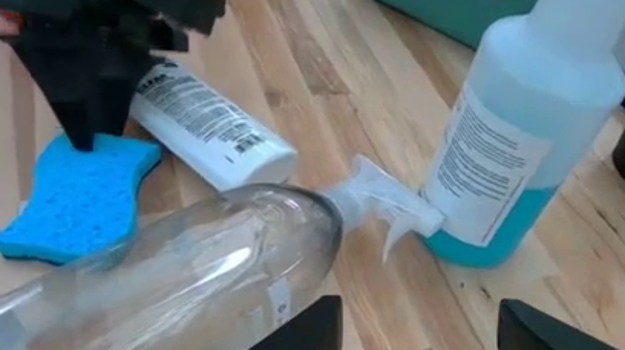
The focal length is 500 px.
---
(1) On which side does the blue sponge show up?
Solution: left
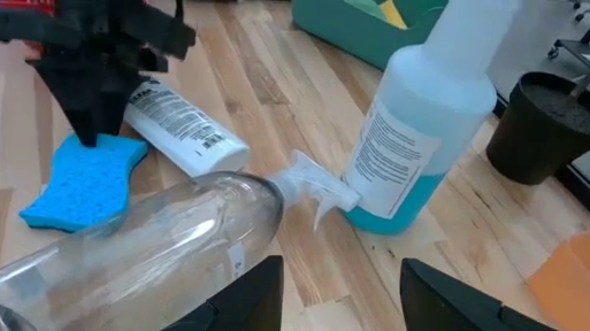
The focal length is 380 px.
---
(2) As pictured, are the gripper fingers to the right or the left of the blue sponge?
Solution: right
